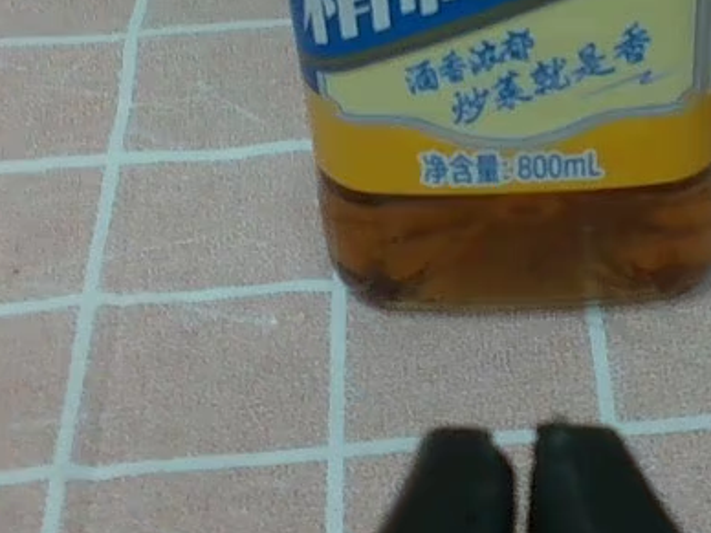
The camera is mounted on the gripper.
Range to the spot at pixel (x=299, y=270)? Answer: I'd say 31.9 cm.
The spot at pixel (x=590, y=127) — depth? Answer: Roughly 27.1 cm from the viewpoint.
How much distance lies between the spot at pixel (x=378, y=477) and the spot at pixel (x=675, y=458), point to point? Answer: Just about 5.1 cm.
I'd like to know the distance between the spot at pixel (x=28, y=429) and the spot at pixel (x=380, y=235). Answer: About 7.1 cm, straight-line.
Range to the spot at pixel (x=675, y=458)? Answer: Somewhere near 28.2 cm.
